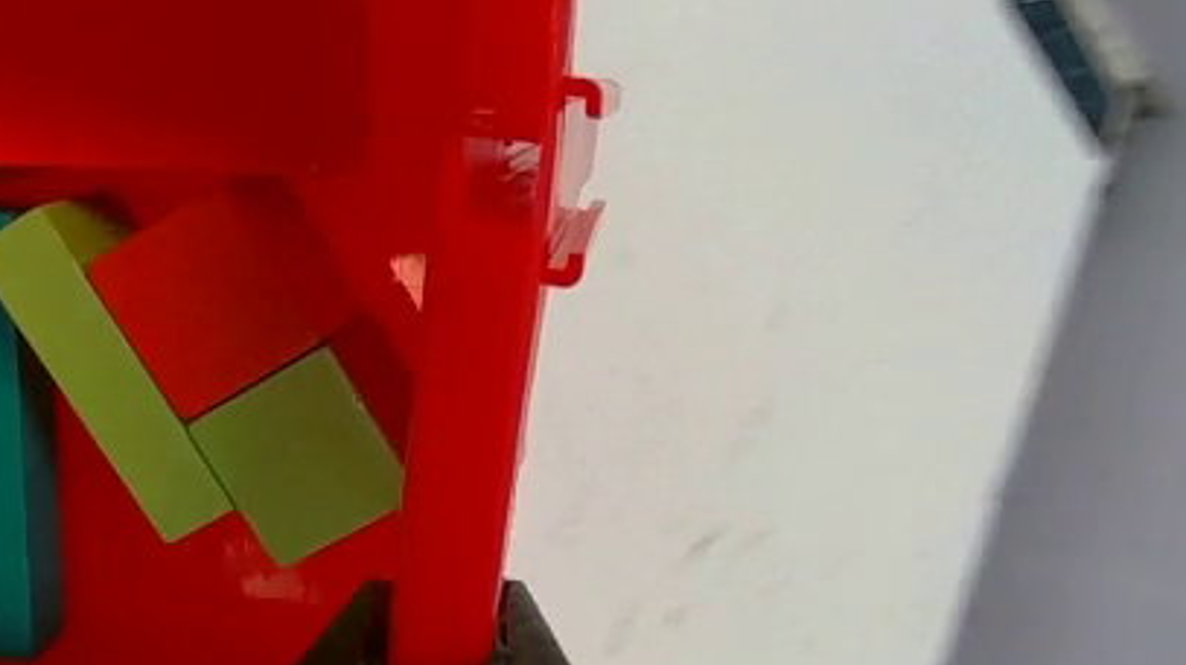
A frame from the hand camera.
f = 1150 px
teleop here, will the orange block located at (205,290) fit between the pads at 0.6 inches open? (yes/no)

No

